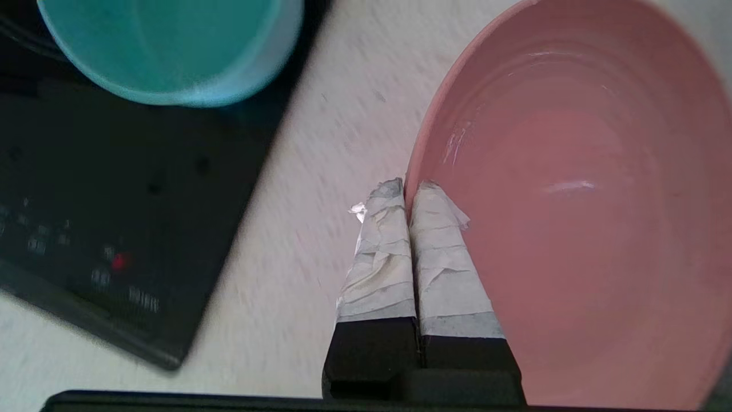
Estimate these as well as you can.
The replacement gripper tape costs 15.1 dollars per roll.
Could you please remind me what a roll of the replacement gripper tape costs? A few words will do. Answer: 15.1 dollars per roll
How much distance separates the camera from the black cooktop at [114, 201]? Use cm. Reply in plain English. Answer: The distance between the camera and the black cooktop at [114, 201] comes out to 24.1cm.
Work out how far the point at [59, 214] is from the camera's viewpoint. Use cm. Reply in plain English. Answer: Looking through the camera, the point at [59, 214] is about 24.4cm away.
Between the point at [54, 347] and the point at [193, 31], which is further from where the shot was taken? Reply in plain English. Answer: Ranking the point at [193, 31] and the point at [54, 347] by depth, the farther comes out as the point at [54, 347].
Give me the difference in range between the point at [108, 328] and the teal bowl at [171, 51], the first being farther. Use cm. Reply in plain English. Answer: The additional distance from the camera to the point at [108, 328], beyond the teal bowl at [171, 51], is 4.6cm.
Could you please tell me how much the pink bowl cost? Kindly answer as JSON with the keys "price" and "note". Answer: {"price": null, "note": "The price can't be told from the photo."}
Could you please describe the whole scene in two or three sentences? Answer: A black gripper with its fingertips wrapped in pale tape is positioned at the rim of a pink bowl on a light, speckled surface. To the left is a black cooktop with a small red light, and a teal bowl sits at its upper part.
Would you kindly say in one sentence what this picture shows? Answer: The picture shows a gripper with taped fingers at the edge of a pink bowl, with a teal bowl and a black cooktop to the left.
